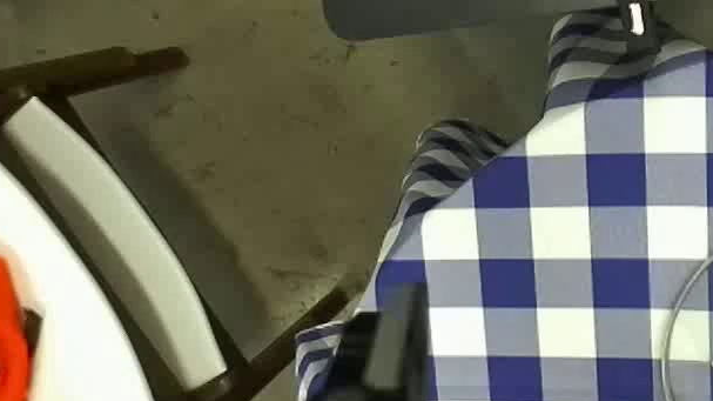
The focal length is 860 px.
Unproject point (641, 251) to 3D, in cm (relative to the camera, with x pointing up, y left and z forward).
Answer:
(-3.9, -21.8, 63.5)

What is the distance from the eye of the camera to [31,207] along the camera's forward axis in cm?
103.7

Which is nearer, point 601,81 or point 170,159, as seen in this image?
point 601,81

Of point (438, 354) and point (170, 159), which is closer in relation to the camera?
point (438, 354)

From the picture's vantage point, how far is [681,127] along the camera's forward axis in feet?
1.985

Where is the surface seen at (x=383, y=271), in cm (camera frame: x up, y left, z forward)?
(-5.8, -2.3, 71.5)

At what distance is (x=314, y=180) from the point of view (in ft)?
5.380

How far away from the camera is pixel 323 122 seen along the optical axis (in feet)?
5.271

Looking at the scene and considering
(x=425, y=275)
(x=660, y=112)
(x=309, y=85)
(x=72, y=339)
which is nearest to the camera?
(x=660, y=112)

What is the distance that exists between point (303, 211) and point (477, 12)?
106.0cm

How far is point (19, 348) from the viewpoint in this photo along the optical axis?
1058 mm

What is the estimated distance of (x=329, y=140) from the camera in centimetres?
161.1

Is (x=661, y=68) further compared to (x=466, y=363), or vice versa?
(x=466, y=363)

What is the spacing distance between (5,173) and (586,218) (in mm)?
687

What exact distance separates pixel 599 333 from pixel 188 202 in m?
1.196

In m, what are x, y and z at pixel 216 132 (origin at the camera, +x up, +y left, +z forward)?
(0.127, 0.255, 1.684)

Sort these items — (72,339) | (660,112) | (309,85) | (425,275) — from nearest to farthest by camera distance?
(660,112) < (425,275) < (72,339) < (309,85)

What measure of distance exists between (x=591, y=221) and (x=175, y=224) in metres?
1.232

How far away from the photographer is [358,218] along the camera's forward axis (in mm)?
1627

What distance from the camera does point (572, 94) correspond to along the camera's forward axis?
0.668m

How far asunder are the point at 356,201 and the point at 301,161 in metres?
0.127

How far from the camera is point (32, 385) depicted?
109.5 centimetres

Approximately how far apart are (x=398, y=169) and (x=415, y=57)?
20.6cm
